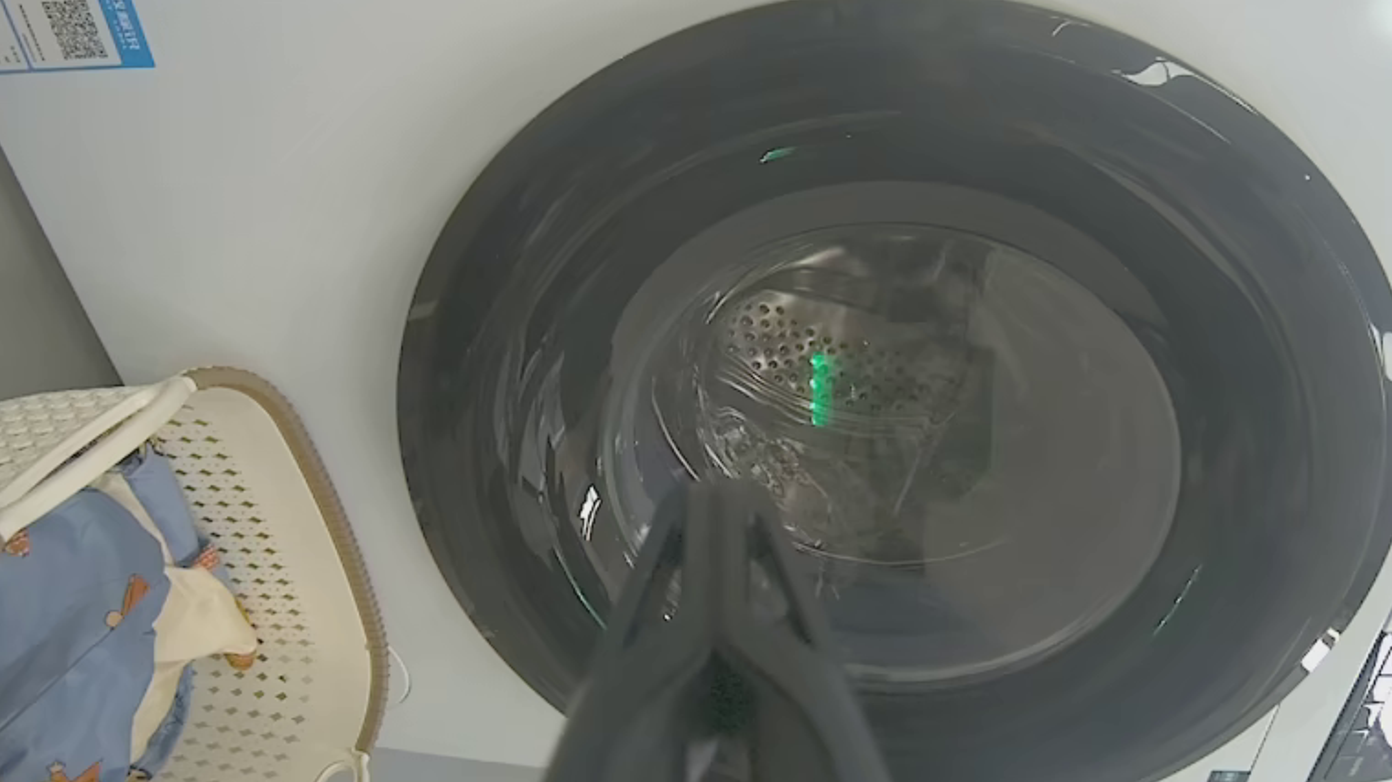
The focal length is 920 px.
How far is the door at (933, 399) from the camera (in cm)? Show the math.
Actual span ≈ 43.3 cm
Opposite edges: (437, 238), (1390, 548)
Span in pixels = sqrt((1390 - 437)^2 + (548 - 238)^2) = 1002 px
Depth = focal length * actual span / span in pixels = 920 * 43.3 / 1002 = 39.8 cm
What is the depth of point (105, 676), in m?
0.424
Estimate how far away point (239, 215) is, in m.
0.444
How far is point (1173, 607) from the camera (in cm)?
45.1
